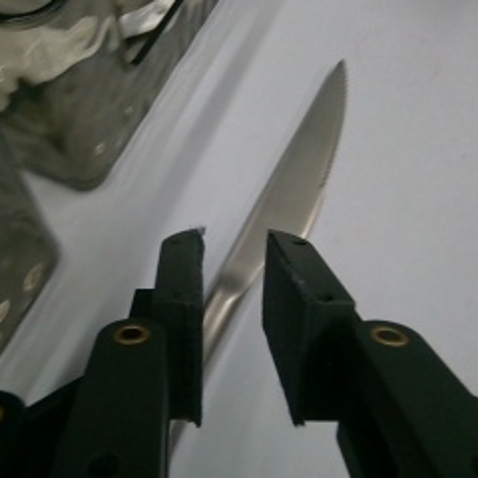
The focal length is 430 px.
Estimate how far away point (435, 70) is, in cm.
20.6
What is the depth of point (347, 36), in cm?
21.6
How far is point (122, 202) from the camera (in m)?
0.171
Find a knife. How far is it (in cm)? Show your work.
Pixel: (283, 212)
Opposite edges: (257, 203), (308, 231)
Span in pixels = √((308 − 257)² + (231 − 203)²) = 58 px
Real span ≈ 2.2 cm
Distance from the camera = focal length × real span ÷ span in pixels = 430 × 2.2 ÷ 58 = 16.3 cm
